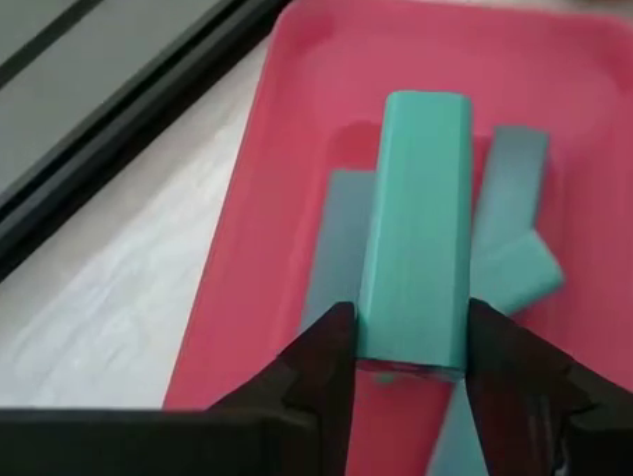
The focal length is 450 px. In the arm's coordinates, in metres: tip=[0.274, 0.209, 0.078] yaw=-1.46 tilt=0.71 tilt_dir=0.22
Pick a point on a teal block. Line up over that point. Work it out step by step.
Teal block: pixel (417, 243)
Going straight down, the gripper lands at: (394, 326)
Error right in the picture: about 0.007 m
Error up in the picture: about 0.015 m
Picture right, in the arm's axes = (cos(yaw), sin(yaw)) = (cos(-1.46), sin(-1.46)) = (0.111, -0.994)
Picture up, in the arm's axes = (-sin(yaw), cos(yaw)) = (0.994, 0.111)
Move = error right * picture right + error up * picture up = 0.007 * (0.111, -0.994) + 0.015 * (0.994, 0.111) = (0.016, -0.005) m
New position = tip + move = (0.274, 0.209) + (0.016, -0.005) = (0.290, 0.204) m
Distance to move = sqrt(0.016^2 + (-0.005)^2) = 0.017 m
Lined up before moving (within 0.02 m)? 0.017 < 0.02, so yes
